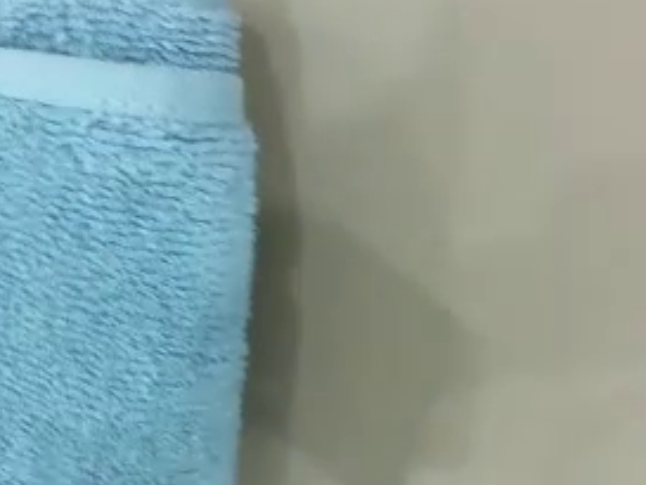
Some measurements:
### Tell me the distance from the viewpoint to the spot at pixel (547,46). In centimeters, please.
about 14.2 centimetres

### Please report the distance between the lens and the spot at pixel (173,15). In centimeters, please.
about 12.8 centimetres

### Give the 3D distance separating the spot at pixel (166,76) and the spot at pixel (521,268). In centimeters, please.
about 7.1 centimetres

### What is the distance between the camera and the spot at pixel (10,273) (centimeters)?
about 14.3 centimetres

